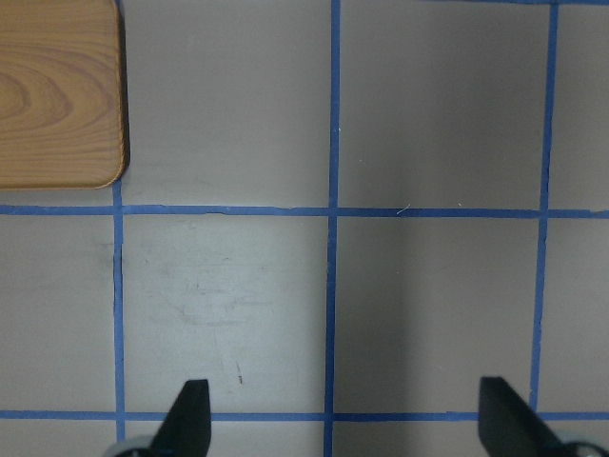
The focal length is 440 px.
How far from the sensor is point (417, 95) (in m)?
0.493

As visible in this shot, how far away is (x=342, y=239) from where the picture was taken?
0.502 m

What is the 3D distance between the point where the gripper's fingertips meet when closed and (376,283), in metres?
0.352

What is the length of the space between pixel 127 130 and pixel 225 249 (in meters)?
0.170

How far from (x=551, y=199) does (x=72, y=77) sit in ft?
1.814

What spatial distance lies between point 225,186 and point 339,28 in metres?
0.216

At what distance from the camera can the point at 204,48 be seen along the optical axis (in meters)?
0.484

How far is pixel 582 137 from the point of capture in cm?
50.0

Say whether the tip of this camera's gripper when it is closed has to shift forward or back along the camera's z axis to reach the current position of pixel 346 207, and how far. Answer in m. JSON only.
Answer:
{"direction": "forward", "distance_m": 0.339}

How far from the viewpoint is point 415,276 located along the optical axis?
0.506m

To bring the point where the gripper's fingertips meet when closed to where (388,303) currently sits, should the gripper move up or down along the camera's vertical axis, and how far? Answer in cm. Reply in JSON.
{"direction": "down", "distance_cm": 2.9}

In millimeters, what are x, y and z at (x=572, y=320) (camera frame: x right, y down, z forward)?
(309, 109, 514)

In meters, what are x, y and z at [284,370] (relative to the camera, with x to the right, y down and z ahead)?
(-0.029, 0.166, 0.510)

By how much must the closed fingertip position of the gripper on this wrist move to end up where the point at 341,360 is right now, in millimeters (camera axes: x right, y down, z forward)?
(26, 96, 350)

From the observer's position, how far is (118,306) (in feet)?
1.644

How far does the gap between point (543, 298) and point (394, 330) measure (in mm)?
178

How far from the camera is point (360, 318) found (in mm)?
508

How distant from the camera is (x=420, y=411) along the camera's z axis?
1.695 feet

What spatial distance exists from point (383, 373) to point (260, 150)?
0.963 feet

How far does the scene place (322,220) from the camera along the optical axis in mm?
500

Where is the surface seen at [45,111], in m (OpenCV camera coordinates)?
(-0.290, -0.127, 0.482)

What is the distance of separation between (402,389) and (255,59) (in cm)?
41.3
